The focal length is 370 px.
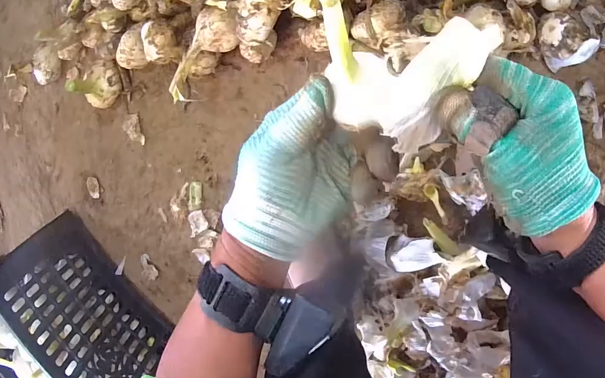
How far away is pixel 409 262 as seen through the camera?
1.251ft

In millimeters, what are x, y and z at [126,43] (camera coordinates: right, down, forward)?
(-206, -151, 352)

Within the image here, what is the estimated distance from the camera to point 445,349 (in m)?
0.364

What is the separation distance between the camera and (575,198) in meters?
0.141

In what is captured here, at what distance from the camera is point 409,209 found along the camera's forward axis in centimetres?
41.0

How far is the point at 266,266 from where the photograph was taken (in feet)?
0.771

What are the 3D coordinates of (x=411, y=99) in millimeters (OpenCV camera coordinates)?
(54, -46, 178)

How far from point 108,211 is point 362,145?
453mm

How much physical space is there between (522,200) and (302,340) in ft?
0.528

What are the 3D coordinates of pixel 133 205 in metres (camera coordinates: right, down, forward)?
(-0.247, 0.022, 0.492)

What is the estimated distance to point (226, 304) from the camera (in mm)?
222

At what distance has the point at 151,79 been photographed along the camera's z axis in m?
0.428

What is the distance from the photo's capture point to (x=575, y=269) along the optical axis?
15.7 centimetres

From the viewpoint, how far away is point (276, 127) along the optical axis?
207 millimetres

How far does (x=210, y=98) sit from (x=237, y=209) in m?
0.236
